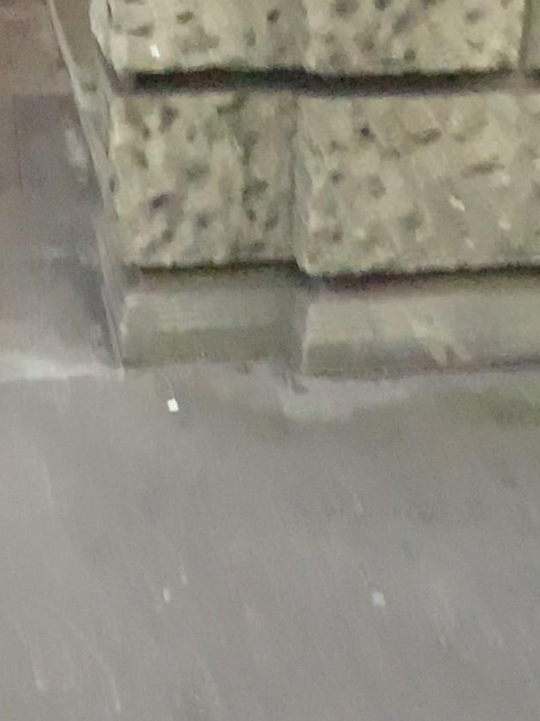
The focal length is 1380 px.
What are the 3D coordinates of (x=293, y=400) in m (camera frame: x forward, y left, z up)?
(3.60, -0.06, -0.10)

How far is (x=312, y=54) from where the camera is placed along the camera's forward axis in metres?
3.60

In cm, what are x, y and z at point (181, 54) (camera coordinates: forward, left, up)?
(361, 23, 78)

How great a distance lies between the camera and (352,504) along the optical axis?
3.08 meters

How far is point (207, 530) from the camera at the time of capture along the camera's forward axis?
2954mm

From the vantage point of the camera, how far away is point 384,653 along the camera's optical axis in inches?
99.6

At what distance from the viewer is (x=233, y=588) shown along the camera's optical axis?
8.98 feet

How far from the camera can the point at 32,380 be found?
12.2ft

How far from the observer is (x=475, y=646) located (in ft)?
8.38

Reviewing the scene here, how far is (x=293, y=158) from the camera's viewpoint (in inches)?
146

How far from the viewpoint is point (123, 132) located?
11.9ft

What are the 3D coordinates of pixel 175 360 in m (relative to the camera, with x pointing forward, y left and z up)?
(3.81, 0.26, 0.00)
